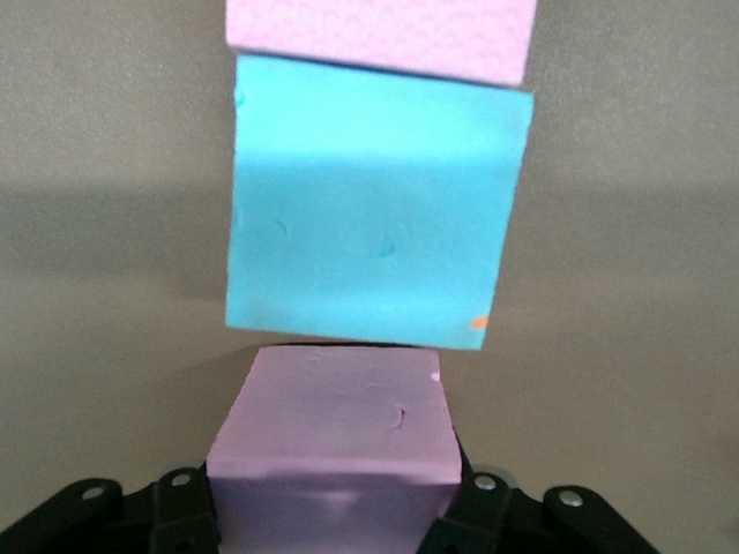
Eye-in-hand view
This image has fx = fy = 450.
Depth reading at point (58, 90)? 5.4 inches
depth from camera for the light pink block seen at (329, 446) 4.3 inches
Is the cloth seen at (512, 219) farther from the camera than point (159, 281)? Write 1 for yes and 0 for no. I'd need a view that shows the cloth, and this one doesn't.
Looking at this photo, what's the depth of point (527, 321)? 6.5 inches
